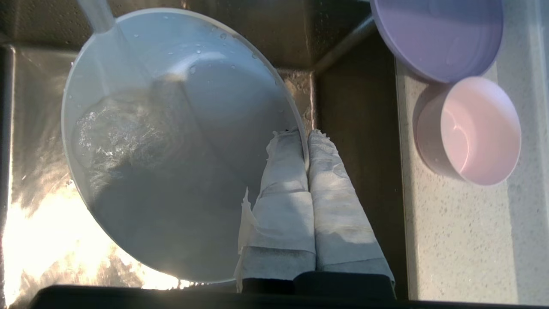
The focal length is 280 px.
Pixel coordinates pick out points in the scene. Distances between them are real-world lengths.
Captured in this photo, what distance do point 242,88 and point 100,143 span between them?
0.296 feet

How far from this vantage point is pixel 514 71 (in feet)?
1.169

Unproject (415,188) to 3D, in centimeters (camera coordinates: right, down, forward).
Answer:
(16.2, 3.8, 31.6)

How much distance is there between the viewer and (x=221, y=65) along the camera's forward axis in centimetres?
15.9

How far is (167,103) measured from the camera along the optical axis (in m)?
0.169

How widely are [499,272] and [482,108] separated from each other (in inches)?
8.03

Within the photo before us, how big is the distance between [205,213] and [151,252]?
0.125ft

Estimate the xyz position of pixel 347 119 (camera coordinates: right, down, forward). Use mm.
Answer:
(110, -56, 422)

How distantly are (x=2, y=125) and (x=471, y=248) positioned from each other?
61.4 centimetres

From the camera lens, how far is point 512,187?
0.349 metres

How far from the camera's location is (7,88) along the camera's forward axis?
1.189 feet

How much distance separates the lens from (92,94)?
0.151 metres

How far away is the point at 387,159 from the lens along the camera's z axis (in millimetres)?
345

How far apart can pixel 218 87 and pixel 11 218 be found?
15.49 inches

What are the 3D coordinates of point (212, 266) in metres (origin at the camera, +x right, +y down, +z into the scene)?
(-0.038, 0.066, 0.162)

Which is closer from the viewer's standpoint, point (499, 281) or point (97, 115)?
point (97, 115)

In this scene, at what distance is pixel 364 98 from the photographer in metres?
0.384

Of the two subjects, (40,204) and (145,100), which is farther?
(40,204)

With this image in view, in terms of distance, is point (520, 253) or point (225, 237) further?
point (520, 253)

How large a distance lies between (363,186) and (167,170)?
0.287m

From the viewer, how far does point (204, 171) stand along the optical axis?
7.11 inches
